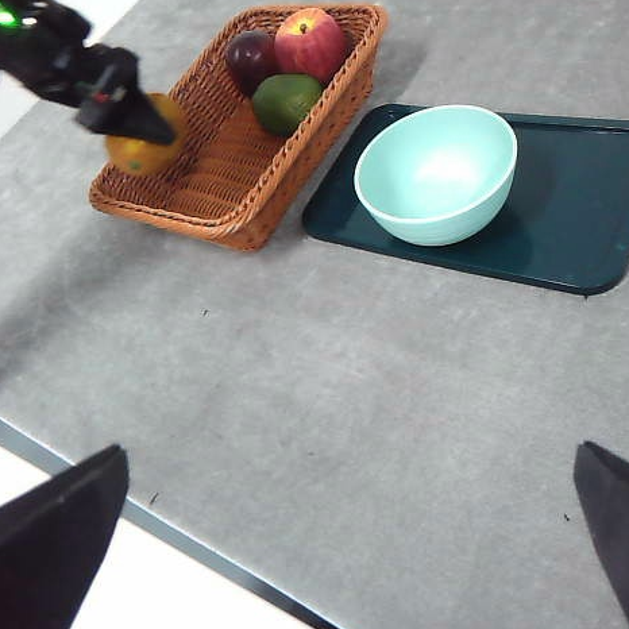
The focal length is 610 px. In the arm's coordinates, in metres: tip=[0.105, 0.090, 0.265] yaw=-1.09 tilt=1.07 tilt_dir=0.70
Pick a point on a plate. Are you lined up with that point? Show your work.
Plate: pixel (582, 212)
Going straight down, the gripper lands: below the image
Gap right in the image ≈ 0.088 m
Gap up in the image ≈ 0.286 m
Image right, in the arm's axes = (cos(yaw), sin(yaw)) = (cos(-1.09), sin(-1.09)) = (0.462, -0.887)
Image up, in the arm's axes = (-sin(yaw), cos(yaw)) = (0.887, 0.462)
Move = gap right × image right + gap up × image up = 0.088 × (0.462, -0.887) + 0.286 × (0.887, 0.462) = (0.294, 0.054) m
Goal = tip + move = (0.105, 0.090) + (0.294, 0.054) = (0.399, 0.144) m
Distance to move = √(0.294² + 0.054²) = 0.299 m
Lined up (within 0.02 m)? 0.299 ≥ 0.02, so no
